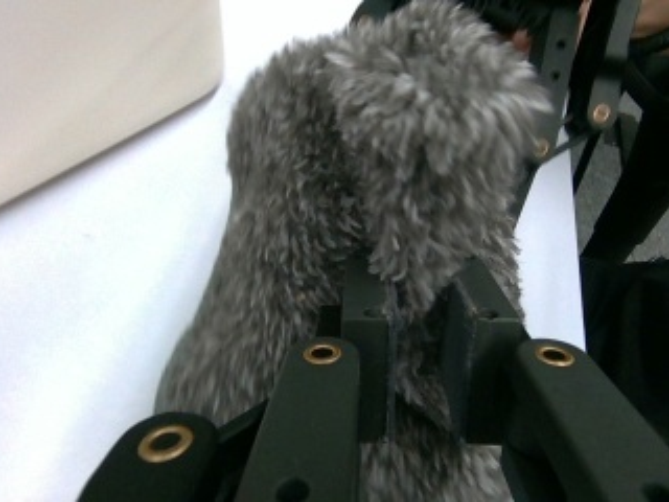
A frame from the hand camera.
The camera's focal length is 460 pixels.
- Say which is more distant from the camera: the surface at <590, 193> or the surface at <659, 24>.
- The surface at <590, 193>.
- What's the spatial distance between the surface at <368, 354> and the surface at <609, 82>, in mm?
- 127 mm.
- Estimate the depth separation of the surface at <609, 82> relative to the surface at <373, 293>. (in mm)
- 54 mm.
- How far does the surface at <590, 193> sit from the surface at <26, 480>, in mm?
- 1322 mm.
- The surface at <3, 239> or the surface at <368, 354>, farther from camera?
- The surface at <3, 239>.
- Could you estimate how far the surface at <26, 480> is from the camera, in mm?
- 197 mm.
